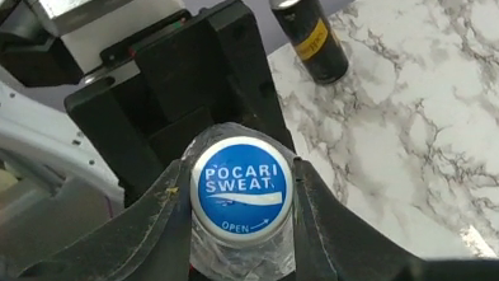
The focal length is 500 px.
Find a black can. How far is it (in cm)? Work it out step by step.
Position in the image: (296, 8)
Edge pixels: (291, 41), (328, 23)
Span in pixels = √((328 − 291)² + (41 − 23)²) = 41 px
Actual span ≈ 5.0 cm
Distance = focal length × actual span / span in pixels = 500 × 5.0 / 41 = 61.0 cm
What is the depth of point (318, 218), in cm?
9.7
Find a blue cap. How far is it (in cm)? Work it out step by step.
Position in the image: (240, 177)
Edge pixels: (241, 136), (241, 246)
Span in pixels = 246 − 136 = 110 px
Actual span ≈ 2.8 cm
Distance = focal length × actual span / span in pixels = 500 × 2.8 / 110 = 12.7 cm
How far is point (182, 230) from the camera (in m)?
0.09
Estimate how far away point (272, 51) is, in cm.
81.7
